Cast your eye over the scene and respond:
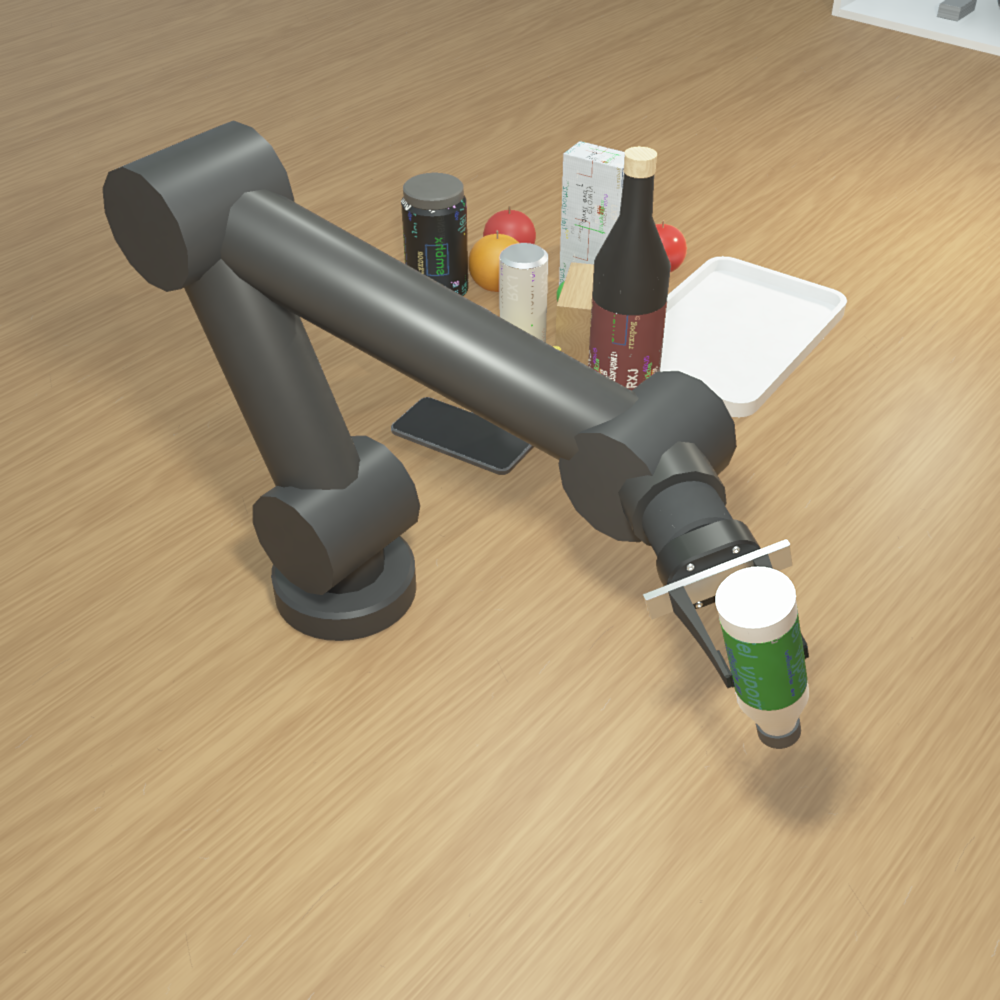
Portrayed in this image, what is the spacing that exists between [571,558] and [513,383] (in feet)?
0.893

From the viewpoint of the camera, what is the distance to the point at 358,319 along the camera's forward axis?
909 millimetres

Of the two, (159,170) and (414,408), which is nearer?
(159,170)

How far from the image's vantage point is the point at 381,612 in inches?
41.10

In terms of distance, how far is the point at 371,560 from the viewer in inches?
41.04

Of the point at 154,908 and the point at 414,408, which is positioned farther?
the point at 414,408

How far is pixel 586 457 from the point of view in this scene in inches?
36.26

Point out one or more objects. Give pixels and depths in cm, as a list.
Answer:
- bottle [765, 652]: 73.4 cm

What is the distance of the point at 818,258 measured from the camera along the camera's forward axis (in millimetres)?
1568

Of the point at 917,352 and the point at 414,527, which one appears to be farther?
the point at 917,352

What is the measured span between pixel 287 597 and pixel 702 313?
675mm

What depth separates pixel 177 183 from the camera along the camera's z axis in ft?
2.857

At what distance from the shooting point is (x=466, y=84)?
2.022 meters

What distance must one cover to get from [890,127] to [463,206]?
84.1 centimetres

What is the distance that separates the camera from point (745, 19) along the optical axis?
2.261 m

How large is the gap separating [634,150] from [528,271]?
216mm

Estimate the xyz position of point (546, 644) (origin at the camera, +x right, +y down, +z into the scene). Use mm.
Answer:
(41, 127, 1051)

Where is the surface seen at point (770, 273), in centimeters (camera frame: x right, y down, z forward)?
(33.9, -28.4, 150.4)
